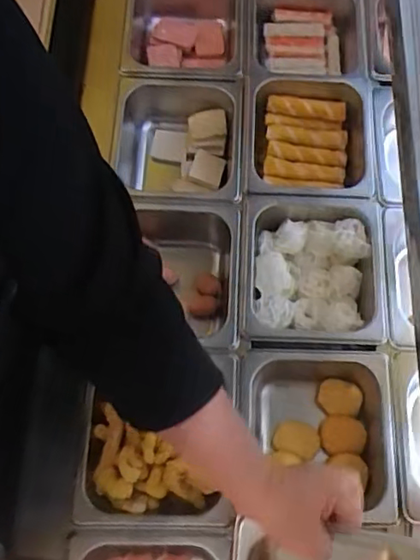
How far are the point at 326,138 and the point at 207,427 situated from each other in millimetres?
469

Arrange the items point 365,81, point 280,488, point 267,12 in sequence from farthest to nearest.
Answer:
point 267,12
point 365,81
point 280,488

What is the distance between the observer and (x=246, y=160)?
72.5 cm

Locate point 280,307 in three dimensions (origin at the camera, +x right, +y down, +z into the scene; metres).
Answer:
(0.082, 0.032, 0.668)

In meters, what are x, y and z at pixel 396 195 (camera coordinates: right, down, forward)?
(0.223, -0.101, 0.685)

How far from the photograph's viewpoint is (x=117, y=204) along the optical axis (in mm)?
395

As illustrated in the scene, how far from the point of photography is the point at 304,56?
0.825 meters

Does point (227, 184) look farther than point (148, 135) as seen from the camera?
No

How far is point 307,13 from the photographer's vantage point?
0.828 m

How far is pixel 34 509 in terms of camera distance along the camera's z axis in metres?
0.583

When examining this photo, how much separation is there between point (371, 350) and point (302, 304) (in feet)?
0.327

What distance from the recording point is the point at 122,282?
1.367 ft

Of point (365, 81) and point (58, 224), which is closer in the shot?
point (58, 224)

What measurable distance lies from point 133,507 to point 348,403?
25.2 cm

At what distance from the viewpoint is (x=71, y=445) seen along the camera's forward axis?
59.5cm

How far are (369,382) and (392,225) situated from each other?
18.6 cm

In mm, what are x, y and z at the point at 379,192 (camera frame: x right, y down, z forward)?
(201, -103, 679)

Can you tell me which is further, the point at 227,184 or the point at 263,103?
the point at 263,103

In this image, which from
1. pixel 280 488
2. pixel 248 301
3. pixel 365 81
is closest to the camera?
pixel 280 488

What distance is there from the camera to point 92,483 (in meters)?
0.594

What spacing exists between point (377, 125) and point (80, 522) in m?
0.570

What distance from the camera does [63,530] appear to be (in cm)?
57.8

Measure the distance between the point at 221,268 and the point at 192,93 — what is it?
237 mm
